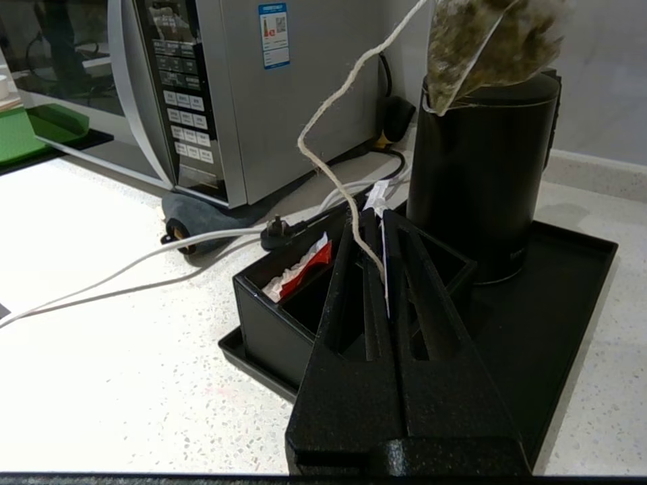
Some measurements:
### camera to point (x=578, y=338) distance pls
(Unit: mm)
351

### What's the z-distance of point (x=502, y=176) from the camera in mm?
372

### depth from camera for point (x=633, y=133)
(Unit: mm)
543

